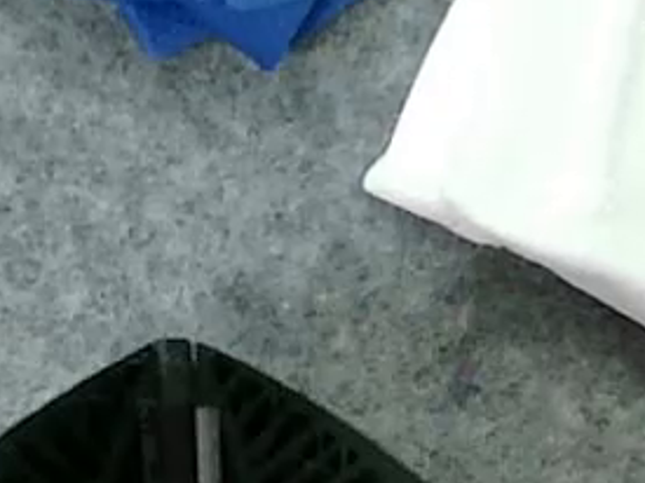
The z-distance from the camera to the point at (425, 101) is 14 cm.
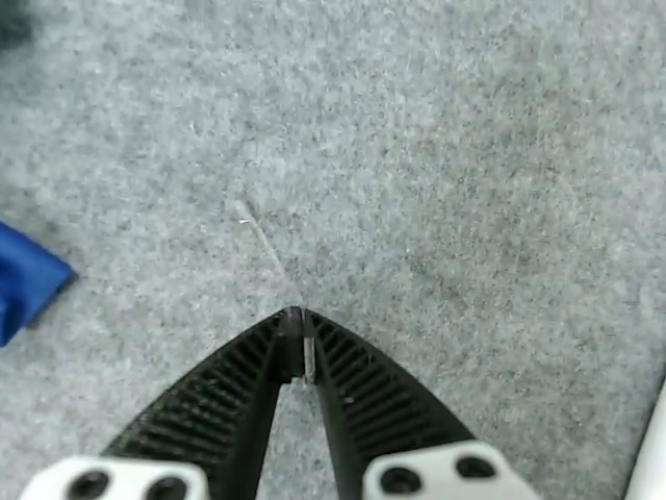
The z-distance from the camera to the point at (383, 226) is 15 cm.
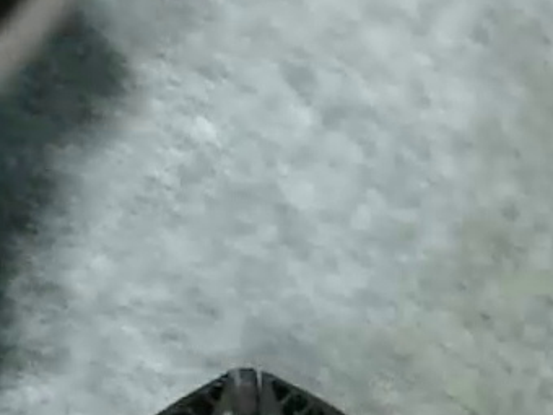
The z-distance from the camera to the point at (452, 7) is 14 cm.
